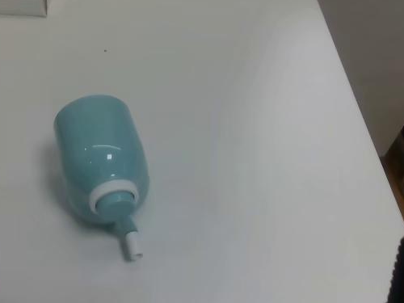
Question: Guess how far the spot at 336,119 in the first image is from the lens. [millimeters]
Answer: Roughly 486 mm.

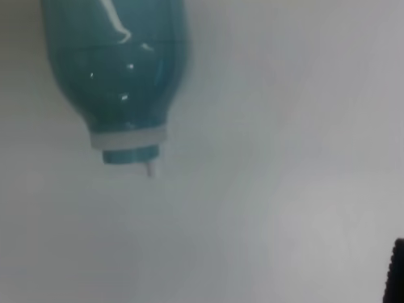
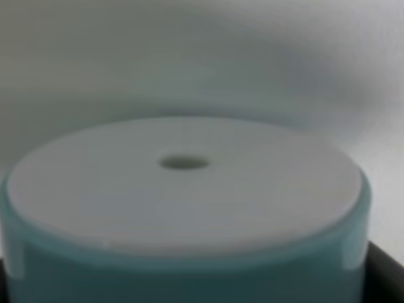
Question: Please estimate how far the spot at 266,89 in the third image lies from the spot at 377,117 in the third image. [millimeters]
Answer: Roughly 32 mm.

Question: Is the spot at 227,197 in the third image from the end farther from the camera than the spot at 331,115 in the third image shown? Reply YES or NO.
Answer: YES.

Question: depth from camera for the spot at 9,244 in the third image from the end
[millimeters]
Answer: Roughly 376 mm.

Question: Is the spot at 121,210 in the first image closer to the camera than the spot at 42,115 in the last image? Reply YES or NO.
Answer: NO.

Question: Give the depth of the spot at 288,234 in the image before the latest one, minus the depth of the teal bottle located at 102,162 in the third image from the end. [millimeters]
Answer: -54 mm.

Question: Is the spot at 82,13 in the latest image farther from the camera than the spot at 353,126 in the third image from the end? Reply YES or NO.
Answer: NO.

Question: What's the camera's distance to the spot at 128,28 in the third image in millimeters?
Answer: Roughly 133 mm.

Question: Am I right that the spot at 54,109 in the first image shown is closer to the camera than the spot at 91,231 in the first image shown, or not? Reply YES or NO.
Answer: NO.

